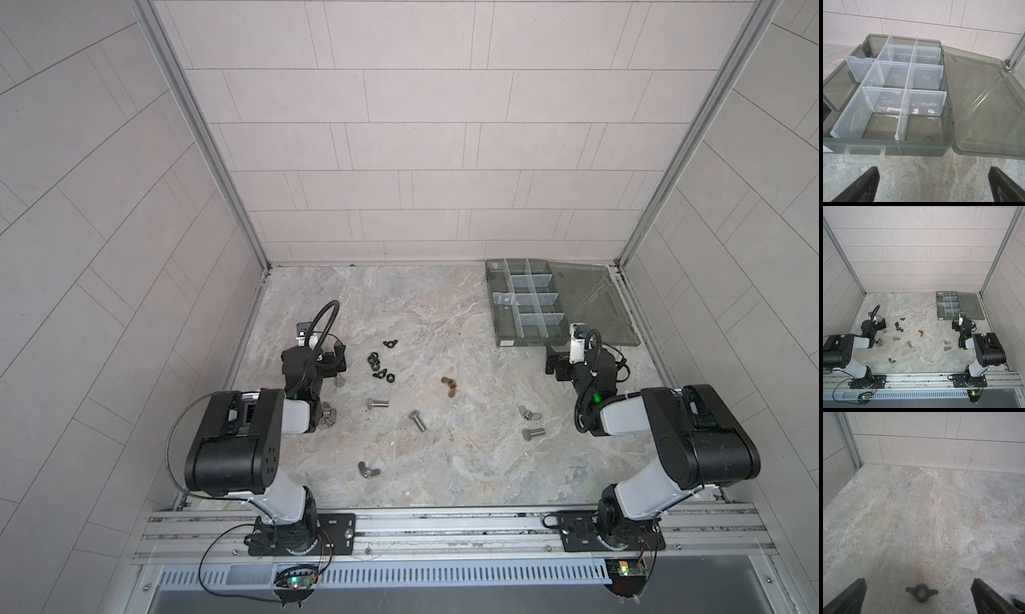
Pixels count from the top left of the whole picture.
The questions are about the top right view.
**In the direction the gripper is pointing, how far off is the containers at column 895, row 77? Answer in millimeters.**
181 mm ahead.

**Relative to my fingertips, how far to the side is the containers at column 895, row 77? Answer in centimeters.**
7.7 cm to the left, more or less.

